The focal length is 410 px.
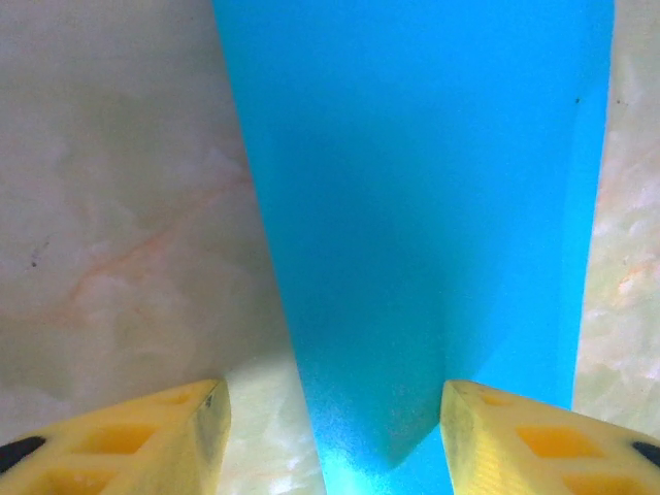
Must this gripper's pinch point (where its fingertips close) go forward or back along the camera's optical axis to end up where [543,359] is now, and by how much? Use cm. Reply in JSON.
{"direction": "forward", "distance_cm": 3.4}

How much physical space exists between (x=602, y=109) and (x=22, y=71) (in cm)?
13.0

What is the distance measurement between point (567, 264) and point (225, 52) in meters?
0.110

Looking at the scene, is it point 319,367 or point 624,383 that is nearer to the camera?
point 319,367

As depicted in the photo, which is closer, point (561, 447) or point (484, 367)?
point (561, 447)

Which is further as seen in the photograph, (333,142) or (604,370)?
(604,370)

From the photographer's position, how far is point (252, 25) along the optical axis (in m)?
0.073

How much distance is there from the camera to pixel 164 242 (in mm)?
79

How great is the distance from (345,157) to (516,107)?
0.045m

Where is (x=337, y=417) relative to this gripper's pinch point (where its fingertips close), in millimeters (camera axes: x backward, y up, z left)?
(-11, -15, -1)

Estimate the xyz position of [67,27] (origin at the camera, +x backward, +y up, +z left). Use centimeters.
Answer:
(-6.4, 3.5, 4.2)

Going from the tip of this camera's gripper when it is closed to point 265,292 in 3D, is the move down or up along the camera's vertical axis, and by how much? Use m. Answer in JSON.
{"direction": "up", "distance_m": 0.020}

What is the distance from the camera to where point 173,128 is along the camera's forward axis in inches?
2.90

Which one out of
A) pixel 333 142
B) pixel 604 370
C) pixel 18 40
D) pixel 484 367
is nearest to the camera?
pixel 18 40

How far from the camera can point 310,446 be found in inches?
4.25

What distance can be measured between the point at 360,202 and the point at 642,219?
0.100m

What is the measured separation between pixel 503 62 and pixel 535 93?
0.042 feet

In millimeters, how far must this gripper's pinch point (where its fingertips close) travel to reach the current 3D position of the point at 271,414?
20

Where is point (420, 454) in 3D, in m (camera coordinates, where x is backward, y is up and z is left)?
(-0.120, -0.062, -0.027)

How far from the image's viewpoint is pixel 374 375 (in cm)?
10.5

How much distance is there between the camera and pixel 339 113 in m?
0.082

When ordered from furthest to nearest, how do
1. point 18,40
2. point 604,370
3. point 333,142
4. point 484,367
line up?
1. point 604,370
2. point 484,367
3. point 333,142
4. point 18,40

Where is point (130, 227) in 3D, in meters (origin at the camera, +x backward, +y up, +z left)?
(-0.076, 0.004, 0.038)

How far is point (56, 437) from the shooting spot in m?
0.065

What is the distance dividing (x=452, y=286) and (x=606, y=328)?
74mm

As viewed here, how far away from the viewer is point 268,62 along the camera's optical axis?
0.247 feet

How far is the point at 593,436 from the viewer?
0.213 feet
